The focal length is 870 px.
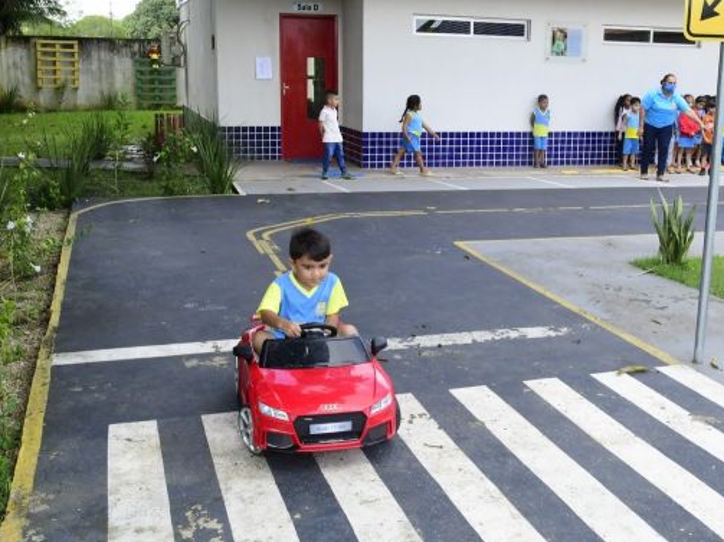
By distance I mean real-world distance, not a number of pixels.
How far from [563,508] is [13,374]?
3.99 meters

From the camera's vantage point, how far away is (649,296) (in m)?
8.26

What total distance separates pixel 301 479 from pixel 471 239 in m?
6.48

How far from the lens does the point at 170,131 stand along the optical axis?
1596cm

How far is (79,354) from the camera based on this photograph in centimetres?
668

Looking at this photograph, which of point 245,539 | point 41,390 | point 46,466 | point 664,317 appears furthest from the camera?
point 664,317

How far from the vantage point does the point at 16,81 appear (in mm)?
29455

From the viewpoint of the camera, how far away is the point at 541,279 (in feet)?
29.1

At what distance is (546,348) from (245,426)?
2.71 metres

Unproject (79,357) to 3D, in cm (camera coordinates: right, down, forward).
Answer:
(-205, 63, 661)

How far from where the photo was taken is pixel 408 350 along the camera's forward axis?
6720mm

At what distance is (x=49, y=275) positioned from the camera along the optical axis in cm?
907

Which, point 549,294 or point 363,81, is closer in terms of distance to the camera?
point 549,294

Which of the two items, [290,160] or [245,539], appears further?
[290,160]

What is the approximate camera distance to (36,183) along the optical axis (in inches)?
514

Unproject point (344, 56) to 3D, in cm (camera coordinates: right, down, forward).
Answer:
(-34, -436, 1782)

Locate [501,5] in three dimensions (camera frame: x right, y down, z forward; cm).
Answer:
(274, -523, 1693)

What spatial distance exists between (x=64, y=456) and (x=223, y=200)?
863 centimetres

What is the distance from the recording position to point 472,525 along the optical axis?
4.22m

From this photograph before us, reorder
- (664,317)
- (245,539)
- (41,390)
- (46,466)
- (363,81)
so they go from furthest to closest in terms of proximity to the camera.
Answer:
(363,81) > (664,317) > (41,390) > (46,466) > (245,539)

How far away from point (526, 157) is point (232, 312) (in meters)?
11.6

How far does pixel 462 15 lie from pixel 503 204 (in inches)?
207

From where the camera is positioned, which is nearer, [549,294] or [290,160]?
[549,294]
